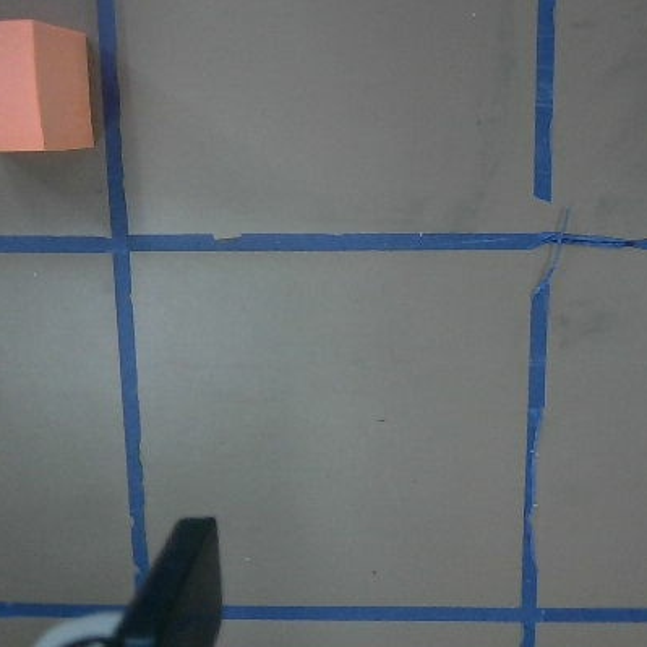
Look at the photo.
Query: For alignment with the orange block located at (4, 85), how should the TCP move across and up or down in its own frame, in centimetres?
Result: 20 to the left and 12 up
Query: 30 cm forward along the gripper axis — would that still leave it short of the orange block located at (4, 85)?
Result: no
